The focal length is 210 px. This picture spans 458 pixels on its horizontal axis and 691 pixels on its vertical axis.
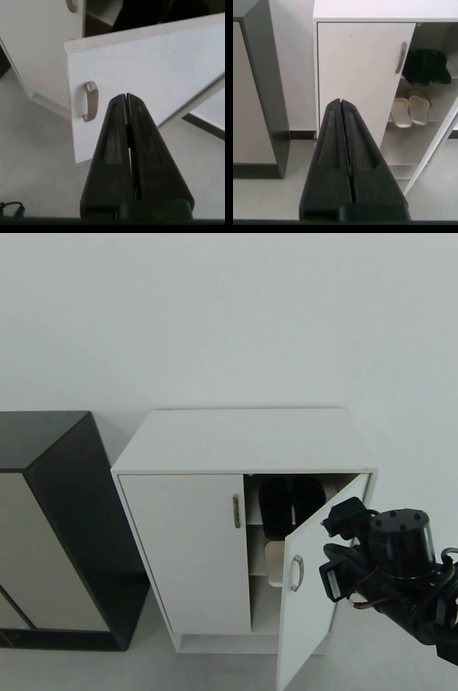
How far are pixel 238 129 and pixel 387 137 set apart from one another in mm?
722

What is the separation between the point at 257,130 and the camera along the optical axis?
790 mm

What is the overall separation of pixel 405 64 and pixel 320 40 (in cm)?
36.0

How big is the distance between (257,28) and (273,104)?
31.4 cm

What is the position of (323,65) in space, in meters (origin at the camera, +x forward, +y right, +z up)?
(0.616, -0.066, 0.138)

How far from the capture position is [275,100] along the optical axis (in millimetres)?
862

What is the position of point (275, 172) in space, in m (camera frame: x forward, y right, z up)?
(1.027, -0.361, -0.308)

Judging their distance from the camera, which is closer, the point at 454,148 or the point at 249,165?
the point at 249,165

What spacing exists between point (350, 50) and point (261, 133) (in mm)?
479

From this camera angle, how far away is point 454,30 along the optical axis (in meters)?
0.828

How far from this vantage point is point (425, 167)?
1077 millimetres

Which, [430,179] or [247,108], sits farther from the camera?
[430,179]

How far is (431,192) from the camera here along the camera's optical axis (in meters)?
1.102

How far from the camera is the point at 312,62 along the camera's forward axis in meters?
0.933

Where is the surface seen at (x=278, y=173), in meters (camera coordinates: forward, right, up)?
(1.029, -0.345, -0.314)

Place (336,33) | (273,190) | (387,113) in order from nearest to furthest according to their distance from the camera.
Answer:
(336,33), (387,113), (273,190)

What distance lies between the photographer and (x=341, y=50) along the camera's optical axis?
0.588 m

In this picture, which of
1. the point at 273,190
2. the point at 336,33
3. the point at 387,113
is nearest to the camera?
the point at 336,33

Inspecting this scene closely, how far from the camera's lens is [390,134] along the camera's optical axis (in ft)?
3.731

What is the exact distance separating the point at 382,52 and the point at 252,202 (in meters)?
0.909

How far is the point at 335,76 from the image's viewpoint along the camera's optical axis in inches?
25.48

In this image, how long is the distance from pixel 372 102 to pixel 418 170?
49.9cm

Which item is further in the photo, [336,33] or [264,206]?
[264,206]
